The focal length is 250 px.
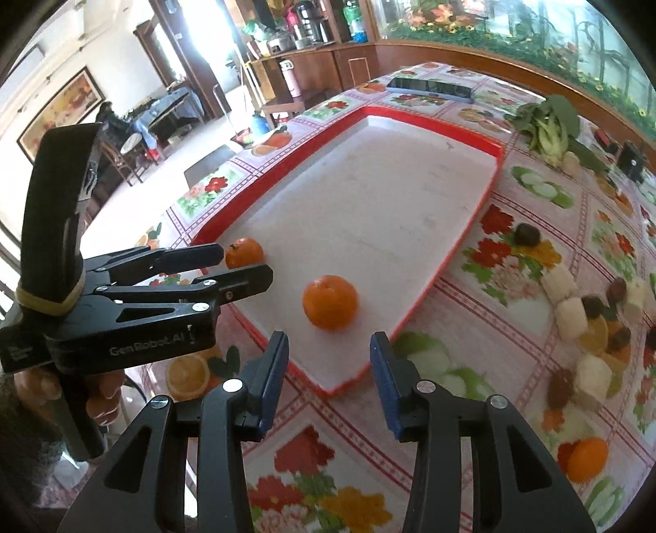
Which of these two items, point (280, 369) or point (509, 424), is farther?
point (280, 369)

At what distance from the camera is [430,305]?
16.8 cm

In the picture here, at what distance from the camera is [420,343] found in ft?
0.513

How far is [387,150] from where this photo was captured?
0.267m

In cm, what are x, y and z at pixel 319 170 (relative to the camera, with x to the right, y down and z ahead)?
(-0.8, -11.8, 27.2)

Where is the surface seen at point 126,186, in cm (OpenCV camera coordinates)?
(-285.4, -124.8, 262.4)

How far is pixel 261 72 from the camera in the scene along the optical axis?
4.846 feet

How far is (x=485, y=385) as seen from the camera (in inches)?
5.08

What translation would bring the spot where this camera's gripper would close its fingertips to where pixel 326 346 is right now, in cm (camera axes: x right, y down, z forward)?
(-0.1, 1.3, 4.0)

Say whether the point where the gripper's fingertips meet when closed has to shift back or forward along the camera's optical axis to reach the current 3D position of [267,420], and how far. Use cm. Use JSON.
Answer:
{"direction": "back", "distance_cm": 5.9}

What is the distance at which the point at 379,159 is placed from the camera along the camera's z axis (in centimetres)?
26.0

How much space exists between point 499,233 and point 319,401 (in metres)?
0.199

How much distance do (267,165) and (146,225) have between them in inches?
84.29

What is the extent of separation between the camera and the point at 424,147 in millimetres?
256

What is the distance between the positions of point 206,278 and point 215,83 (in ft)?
12.479

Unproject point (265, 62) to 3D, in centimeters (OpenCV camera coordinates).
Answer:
(-45.9, -161.6, 139.1)

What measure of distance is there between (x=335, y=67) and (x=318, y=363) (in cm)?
151.6

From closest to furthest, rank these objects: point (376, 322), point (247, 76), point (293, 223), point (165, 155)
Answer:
point (376, 322) → point (293, 223) → point (247, 76) → point (165, 155)

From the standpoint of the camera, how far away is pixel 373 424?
0.136 metres

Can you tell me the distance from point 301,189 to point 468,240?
17.6 cm

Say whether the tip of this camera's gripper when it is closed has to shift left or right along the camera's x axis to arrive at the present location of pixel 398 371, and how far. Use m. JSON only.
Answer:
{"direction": "right", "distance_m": 0.026}

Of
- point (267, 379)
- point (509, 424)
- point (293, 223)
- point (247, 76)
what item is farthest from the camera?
point (247, 76)

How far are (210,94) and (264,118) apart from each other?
209.1 centimetres

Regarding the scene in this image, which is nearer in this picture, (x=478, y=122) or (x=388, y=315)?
(x=388, y=315)

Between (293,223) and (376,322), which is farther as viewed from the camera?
(293,223)

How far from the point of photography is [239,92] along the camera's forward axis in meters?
3.167

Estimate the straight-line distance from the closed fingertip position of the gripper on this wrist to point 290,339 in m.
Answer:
0.057
